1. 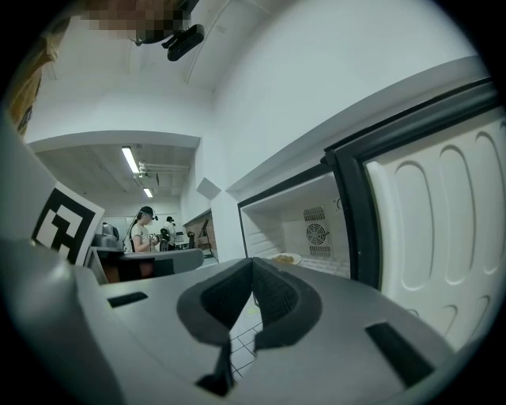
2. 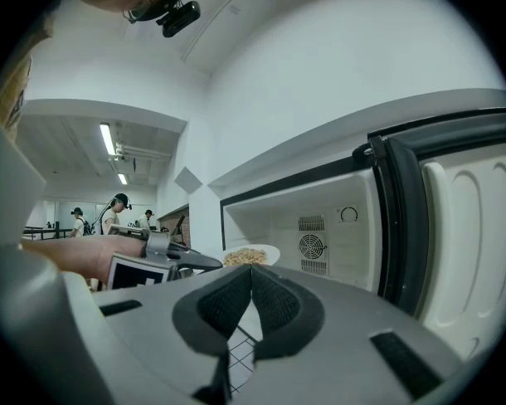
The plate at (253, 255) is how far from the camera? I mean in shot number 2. 260 mm.
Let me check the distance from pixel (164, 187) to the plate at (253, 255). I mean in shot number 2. 3600 mm.
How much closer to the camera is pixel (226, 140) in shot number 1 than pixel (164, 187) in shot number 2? 1906 mm.
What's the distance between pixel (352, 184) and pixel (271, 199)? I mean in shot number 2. 146 mm.
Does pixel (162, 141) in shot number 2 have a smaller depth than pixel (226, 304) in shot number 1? No.
